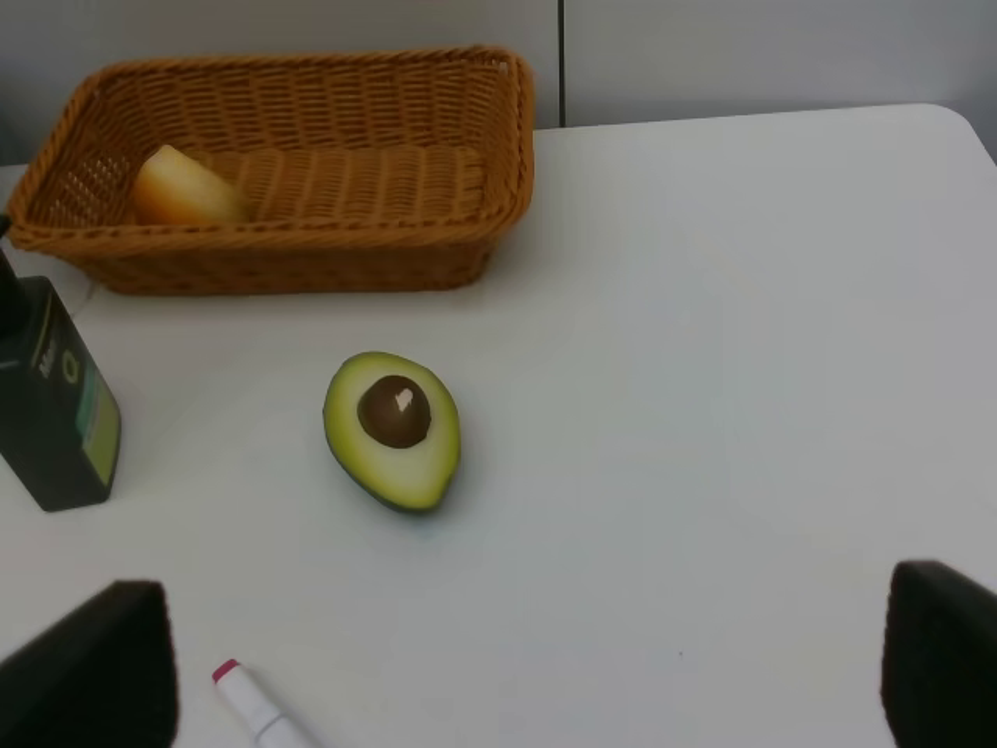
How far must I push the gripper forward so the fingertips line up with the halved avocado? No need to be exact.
301 mm.
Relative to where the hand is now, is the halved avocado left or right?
Left.
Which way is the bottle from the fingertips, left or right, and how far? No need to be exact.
Left by 199 mm.
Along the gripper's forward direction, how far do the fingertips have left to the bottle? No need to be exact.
288 mm.
